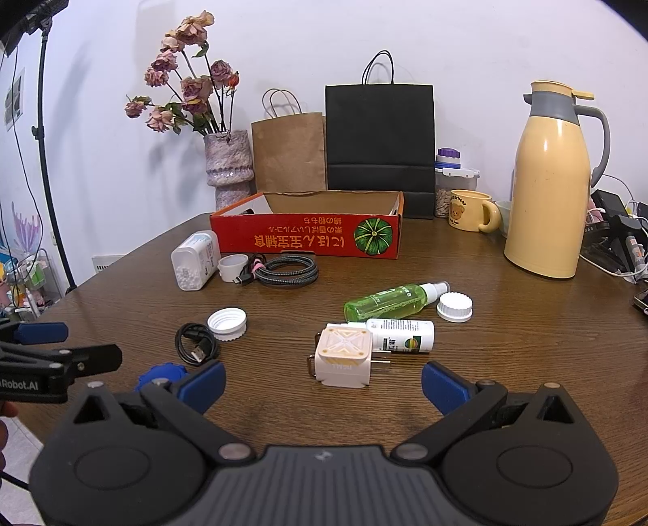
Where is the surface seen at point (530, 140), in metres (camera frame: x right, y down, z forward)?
(0.310, -0.229, 0.332)

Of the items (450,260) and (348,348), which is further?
(450,260)

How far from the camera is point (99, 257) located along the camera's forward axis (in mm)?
1126

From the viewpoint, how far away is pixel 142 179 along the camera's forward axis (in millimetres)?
903

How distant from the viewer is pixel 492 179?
0.690 m

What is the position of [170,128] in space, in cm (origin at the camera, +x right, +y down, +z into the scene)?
(-51.2, -54.4, 79.6)

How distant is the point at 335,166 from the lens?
665mm

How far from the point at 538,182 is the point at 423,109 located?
13.47 inches

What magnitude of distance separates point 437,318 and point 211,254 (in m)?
0.317

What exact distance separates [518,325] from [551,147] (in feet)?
0.886

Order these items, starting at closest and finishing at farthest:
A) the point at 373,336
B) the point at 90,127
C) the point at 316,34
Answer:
the point at 373,336 → the point at 316,34 → the point at 90,127

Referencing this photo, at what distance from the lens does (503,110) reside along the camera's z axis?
588 millimetres

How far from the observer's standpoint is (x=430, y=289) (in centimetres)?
31.4

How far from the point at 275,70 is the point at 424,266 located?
687mm

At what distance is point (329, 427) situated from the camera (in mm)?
199

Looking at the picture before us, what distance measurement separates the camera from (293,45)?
617 millimetres

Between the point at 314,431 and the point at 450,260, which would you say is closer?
the point at 314,431

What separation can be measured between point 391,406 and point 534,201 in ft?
1.221

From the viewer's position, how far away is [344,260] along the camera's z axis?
1.509ft

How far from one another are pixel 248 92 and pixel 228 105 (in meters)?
0.073

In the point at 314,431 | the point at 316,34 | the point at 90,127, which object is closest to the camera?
the point at 314,431

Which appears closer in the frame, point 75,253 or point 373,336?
point 373,336

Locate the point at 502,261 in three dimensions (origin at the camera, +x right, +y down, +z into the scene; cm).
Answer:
(29.3, -5.0, 43.4)
